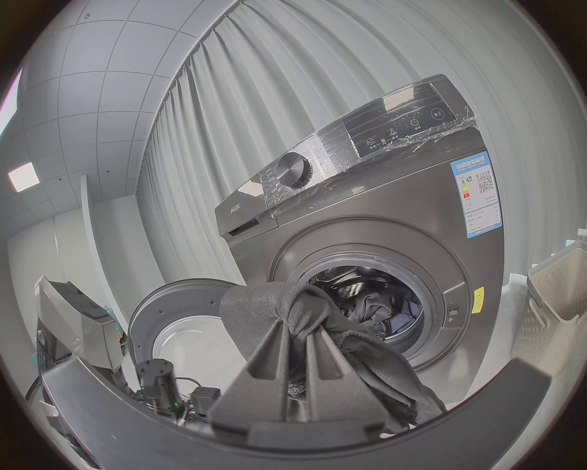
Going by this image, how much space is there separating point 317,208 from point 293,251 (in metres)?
0.115

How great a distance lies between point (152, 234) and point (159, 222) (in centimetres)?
84.3

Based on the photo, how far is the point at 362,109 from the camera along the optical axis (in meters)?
0.189

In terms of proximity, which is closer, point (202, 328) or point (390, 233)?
point (390, 233)

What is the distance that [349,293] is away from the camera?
1.974 ft

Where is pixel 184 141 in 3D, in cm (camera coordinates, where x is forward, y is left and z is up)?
(125.8, 110.5, 93.1)

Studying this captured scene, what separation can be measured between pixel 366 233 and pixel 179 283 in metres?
0.411

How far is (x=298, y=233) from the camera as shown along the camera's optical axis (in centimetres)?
31.1

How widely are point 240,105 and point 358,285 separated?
1281mm

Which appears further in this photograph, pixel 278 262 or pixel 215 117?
pixel 215 117

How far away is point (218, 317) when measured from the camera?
0.330 metres

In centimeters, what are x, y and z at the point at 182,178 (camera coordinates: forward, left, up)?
(139.4, 116.9, 57.9)

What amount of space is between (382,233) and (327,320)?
20.3 cm

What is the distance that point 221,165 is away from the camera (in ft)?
3.491

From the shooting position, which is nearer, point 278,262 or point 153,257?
point 278,262

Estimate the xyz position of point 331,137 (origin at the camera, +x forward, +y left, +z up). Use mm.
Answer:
(224, -59, 153)

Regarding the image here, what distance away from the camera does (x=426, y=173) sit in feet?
0.559

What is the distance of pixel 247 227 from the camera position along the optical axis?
0.382m

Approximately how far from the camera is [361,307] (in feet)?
1.425

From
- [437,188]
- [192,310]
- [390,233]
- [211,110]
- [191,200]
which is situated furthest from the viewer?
[191,200]

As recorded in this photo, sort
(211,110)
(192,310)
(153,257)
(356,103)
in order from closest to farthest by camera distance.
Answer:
(192,310) < (356,103) < (211,110) < (153,257)

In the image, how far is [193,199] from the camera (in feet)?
4.441

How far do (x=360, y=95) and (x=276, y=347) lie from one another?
2.966ft
